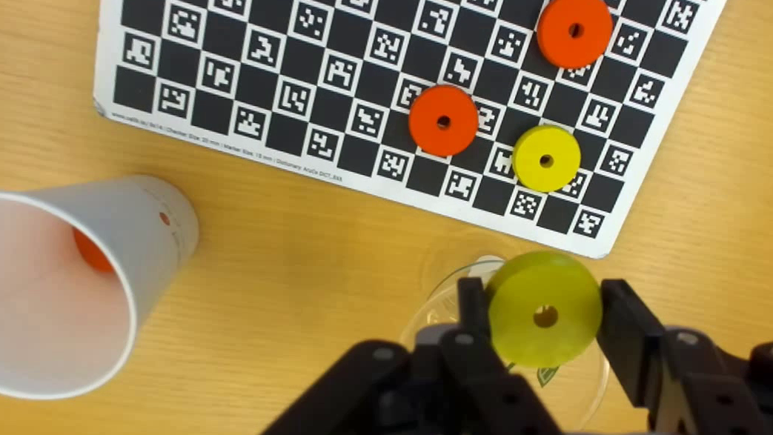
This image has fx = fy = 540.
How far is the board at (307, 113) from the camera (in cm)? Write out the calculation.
Actual size ≈ 30.8 cm
Endpoints: (101, 113), (673, 113)
Size in the image = 673 - 101 = 572 px
Distance = focal length × actual size / size in the image = 540 × 30.8 / 572 = 29.1 cm
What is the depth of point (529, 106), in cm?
29.5
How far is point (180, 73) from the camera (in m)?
0.283
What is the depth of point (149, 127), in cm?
29.2
